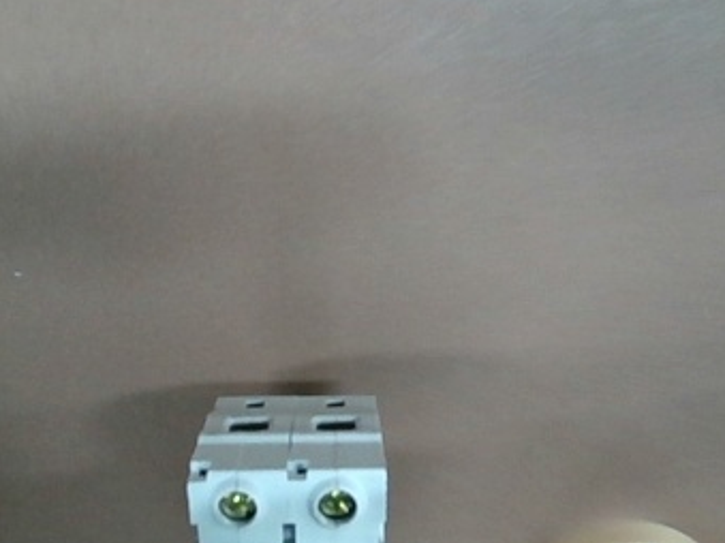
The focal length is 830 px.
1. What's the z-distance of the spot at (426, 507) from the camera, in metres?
I'd estimate 0.213 meters.
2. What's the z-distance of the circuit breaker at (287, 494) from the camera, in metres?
I'd estimate 0.149 meters.
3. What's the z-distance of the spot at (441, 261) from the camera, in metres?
I'd estimate 0.198 meters.
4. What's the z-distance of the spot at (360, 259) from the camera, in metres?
I'd estimate 0.197 meters.
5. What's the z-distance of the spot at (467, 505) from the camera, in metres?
I'd estimate 0.214 meters.
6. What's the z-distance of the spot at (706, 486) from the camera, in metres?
I'd estimate 0.217 meters.
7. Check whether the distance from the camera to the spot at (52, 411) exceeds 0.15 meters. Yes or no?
Yes
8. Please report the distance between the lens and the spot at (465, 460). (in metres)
Somewhere near 0.211 meters.
